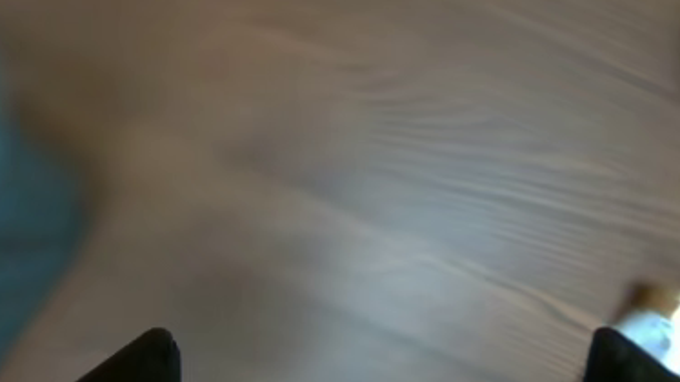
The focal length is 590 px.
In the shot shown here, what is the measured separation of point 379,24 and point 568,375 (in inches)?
12.91

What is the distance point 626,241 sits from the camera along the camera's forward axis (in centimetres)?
49.0

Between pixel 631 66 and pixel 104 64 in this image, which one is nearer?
pixel 104 64

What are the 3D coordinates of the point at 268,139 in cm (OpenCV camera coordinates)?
(-5.7, -4.2, 47.9)

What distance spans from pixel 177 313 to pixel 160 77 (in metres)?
0.186

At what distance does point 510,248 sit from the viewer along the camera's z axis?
1.583 feet

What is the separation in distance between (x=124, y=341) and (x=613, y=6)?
499 millimetres

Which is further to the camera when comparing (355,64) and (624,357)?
(355,64)

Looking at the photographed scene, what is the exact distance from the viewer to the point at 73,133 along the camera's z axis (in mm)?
469

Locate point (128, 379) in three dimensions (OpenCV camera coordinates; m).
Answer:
(-0.027, 0.024, 0.079)

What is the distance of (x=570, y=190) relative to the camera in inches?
19.37

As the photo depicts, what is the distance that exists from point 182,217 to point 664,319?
397mm

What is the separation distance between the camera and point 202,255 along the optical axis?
18.32 inches

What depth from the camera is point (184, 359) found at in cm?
45.6

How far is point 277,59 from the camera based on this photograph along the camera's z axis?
48.8cm

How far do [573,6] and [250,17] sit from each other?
28.8 centimetres

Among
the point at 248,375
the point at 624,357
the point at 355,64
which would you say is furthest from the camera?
the point at 355,64

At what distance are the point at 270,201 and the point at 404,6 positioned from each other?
0.203m

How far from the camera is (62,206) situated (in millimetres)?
459

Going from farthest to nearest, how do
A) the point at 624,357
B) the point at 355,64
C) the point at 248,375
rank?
the point at 355,64 > the point at 248,375 > the point at 624,357

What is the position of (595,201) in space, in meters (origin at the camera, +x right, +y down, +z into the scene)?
(0.218, 0.008, 0.492)

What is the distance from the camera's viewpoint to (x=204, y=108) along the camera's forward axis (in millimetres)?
479

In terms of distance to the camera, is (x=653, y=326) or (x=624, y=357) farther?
(x=653, y=326)
